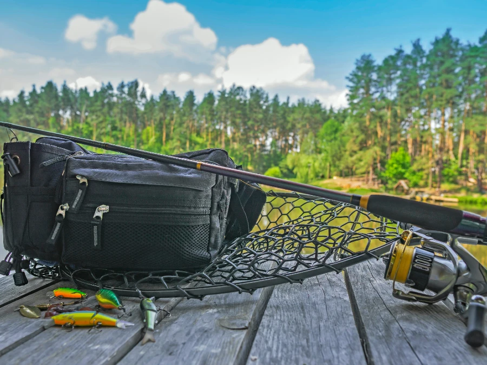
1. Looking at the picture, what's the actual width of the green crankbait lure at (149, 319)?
Just about 13 millimetres.
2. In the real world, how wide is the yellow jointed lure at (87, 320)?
I'd say 15 millimetres.
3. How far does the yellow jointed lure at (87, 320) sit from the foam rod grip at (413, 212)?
My estimate is 367 millimetres.
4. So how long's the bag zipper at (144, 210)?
Estimated 167 millimetres.
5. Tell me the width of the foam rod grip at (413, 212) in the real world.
About 25 millimetres.
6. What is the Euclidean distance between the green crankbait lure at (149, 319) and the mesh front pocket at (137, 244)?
My estimate is 142 millimetres.
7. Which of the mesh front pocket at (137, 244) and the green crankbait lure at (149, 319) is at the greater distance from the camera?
The farther one is the mesh front pocket.
